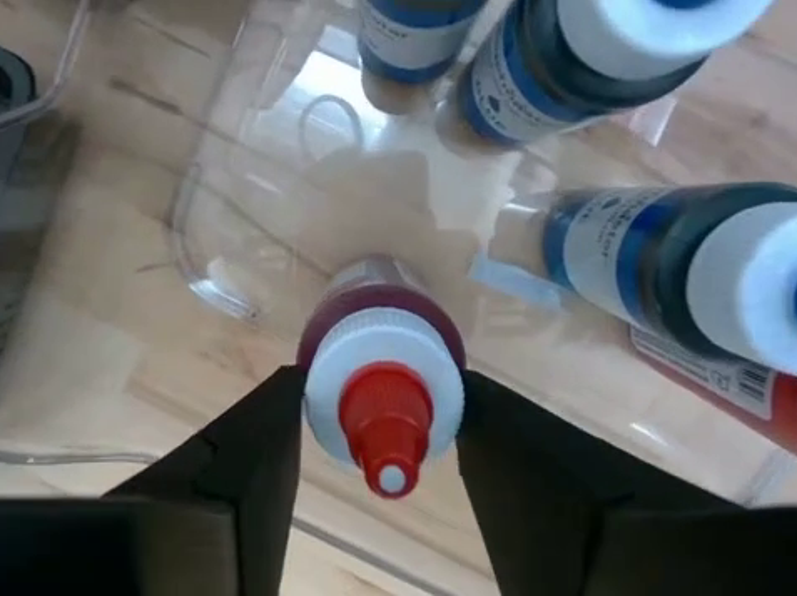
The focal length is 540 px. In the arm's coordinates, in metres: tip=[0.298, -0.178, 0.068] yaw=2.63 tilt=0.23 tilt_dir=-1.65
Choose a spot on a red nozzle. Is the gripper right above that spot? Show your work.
Red nozzle: at (381, 404)
Going straight down, the gripper lands at: (381, 390)
Error right in the image ≈ 0.000 m
Error up in the image ≈ 0.006 m (measured in the arm's xy plane; from this camera angle, the point appears below the landing spot)
Image right, in the arm's axes = (cos(yaw), sin(yaw)) = (cos(2.63), sin(2.63)) = (-0.872, 0.490)
Image up, in the arm's axes = (-sin(yaw), cos(yaw)) = (-0.490, -0.872)
Move = error right × image right + error up × image up = 0.000 × (-0.872, 0.490) + 0.006 × (-0.490, -0.872) = (-0.003, -0.005) m
Goal = tip + move = (0.298, -0.178) + (-0.003, -0.005) = (0.295, -0.183) m
Distance to move = √((-0.003)² + (-0.005)²) = 0.006 m
Lined up (within 0.02 m)? 0.006 < 0.02, so yes
